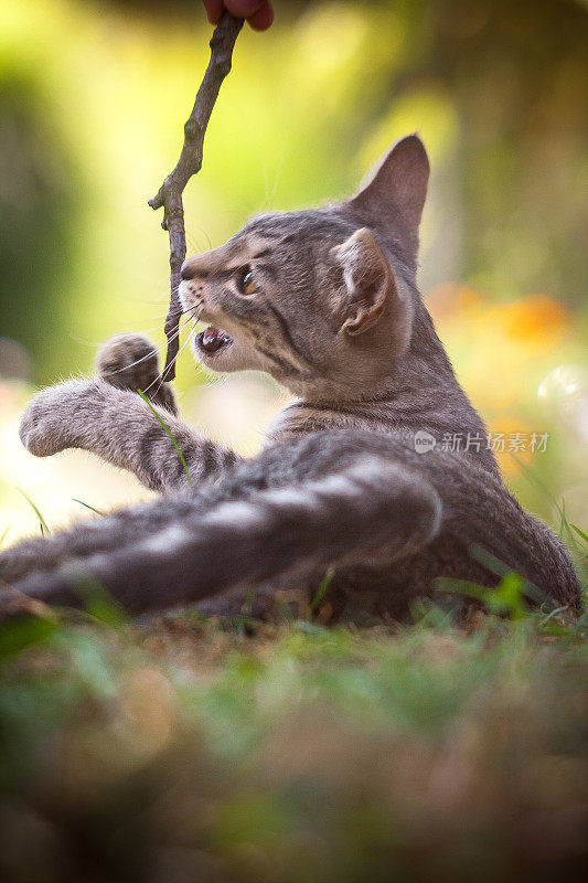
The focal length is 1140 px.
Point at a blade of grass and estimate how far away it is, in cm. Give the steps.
Pixel: (168, 433)
Opposite edges: (141, 390), (191, 483)
Span in the image = √((191 - 141)² + (483 - 390)²) = 106 px
Physical span ≈ 4.5 cm
Distance = focal length × physical span / span in the image = 1140 × 4.5 / 106 = 48.4 cm
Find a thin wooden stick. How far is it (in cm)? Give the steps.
Pixel: (192, 168)
Opposite edges: (162, 376), (225, 12)
Span in the image = √((225 - 162)² + (376 - 12)²) = 369 px
Physical span ≈ 15.6 cm
Distance = focal length × physical span / span in the image = 1140 × 15.6 / 369 = 48.2 cm
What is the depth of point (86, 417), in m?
0.509
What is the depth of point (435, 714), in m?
0.297
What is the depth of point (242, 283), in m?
0.517
